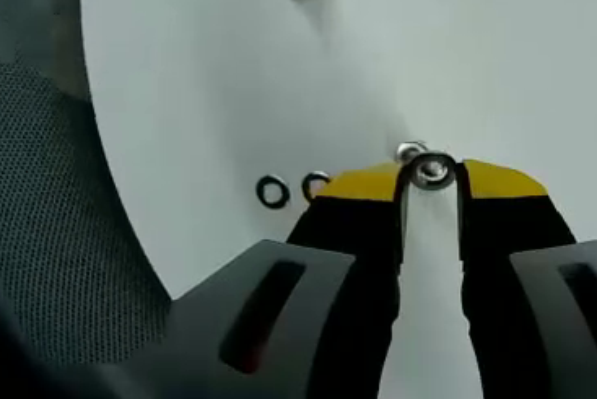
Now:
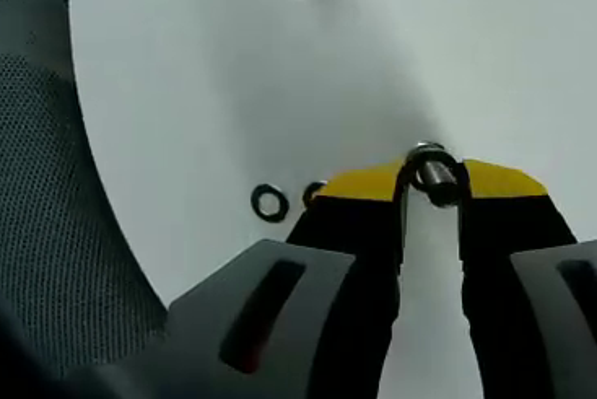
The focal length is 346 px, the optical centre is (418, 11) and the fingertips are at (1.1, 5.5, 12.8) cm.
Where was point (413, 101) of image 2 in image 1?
[396, 109]
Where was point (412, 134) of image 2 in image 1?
[396, 136]
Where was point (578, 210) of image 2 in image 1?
[571, 208]
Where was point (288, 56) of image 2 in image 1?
[288, 70]
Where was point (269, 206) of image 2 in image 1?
[272, 195]
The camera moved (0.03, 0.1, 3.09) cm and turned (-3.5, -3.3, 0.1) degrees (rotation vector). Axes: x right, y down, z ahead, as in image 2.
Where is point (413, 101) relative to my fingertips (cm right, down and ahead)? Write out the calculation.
Same point in image 1: (396, 109)
Lens distortion: too large to triangulate
Depth: about 15.2 cm
Right of the camera = (x - centre x) * depth / focal length = (413 - 418) * 15.2 / 346 = -0.2 cm
Down from the camera = (y - centre y) * depth / focal length = (101 - 11) * 15.2 / 346 = 4.0 cm
From the fingertips = (right, down, depth) - fingertips = (-0.2, 4.0, 15.2) - (1.1, 5.5, 12.8) = (-1.3, -1.5, 2.4) cm
Between the fingers? no
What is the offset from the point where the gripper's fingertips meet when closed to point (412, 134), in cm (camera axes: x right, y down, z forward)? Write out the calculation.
Same point in image 1: (396, 136)
Lens distortion: too large to triangulate
Depth: about 14.8 cm
Right of the camera: about -0.3 cm
Down from the camera: about 5.5 cm
From the fingertips = (right, down, depth) - fingertips = (-0.3, 5.5, 14.8) - (1.1, 5.5, 12.8) = (-1.4, 0.0, 2.0) cm
Between the fingers? no
